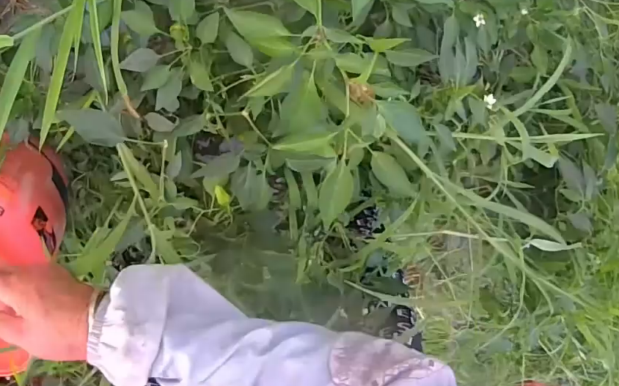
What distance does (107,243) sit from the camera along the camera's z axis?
35.0cm

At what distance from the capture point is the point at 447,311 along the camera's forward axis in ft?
4.07

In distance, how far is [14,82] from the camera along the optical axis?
24.6cm

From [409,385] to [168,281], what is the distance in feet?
0.61

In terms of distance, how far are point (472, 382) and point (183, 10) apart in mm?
1741

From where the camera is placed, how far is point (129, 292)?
29.7 cm

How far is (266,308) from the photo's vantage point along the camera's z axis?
551mm

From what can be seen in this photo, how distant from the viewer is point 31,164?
60.4 centimetres

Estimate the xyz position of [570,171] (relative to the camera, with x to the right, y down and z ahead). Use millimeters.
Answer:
(398, -13, 607)

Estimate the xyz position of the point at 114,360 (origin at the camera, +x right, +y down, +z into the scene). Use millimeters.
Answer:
(-128, 122, 275)

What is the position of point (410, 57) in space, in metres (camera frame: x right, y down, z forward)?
(0.095, -0.122, 0.397)

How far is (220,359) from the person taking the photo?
29.5 centimetres

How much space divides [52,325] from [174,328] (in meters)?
0.09

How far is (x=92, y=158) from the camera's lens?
68.8 cm

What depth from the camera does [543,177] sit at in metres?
0.82
